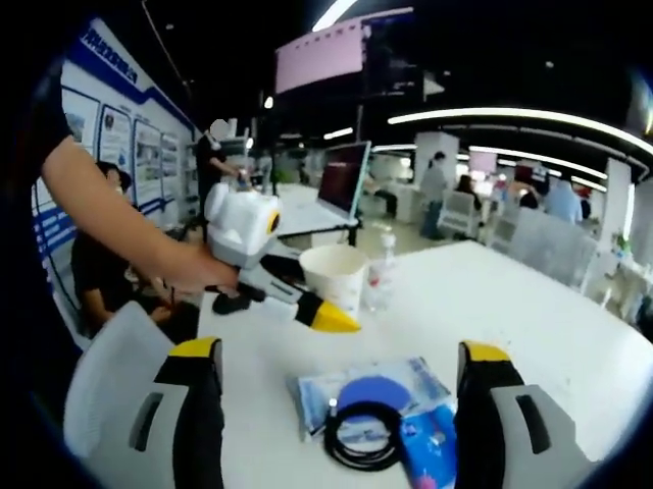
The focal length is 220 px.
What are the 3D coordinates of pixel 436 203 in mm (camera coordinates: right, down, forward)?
(1555, -702, 3070)

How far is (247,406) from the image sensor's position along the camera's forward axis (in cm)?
23.4

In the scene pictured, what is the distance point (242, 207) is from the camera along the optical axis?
0.18 m

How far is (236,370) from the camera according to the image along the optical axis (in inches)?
11.70

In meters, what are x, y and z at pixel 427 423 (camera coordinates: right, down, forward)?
(0.117, 0.226, 0.191)

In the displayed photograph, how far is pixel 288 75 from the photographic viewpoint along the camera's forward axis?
0.62 metres

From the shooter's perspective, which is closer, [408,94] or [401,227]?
[408,94]

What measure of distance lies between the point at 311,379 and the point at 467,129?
626.4 cm

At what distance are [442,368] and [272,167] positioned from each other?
4.863 feet

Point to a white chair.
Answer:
(107, 402)

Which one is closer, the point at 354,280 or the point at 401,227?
the point at 354,280

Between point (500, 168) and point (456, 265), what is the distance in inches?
216.74

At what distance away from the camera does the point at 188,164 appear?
3430 mm

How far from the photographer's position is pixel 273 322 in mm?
429

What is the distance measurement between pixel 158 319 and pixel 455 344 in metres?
0.98

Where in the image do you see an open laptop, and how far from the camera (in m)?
[342, 178], 0.702 m

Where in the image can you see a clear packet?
[373,388]

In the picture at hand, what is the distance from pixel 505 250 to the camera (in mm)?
1704

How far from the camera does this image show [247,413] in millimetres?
224

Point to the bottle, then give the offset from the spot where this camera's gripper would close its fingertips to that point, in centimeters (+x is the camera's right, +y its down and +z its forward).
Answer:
(382,270), offset (8.2, -1.0, 30.7)
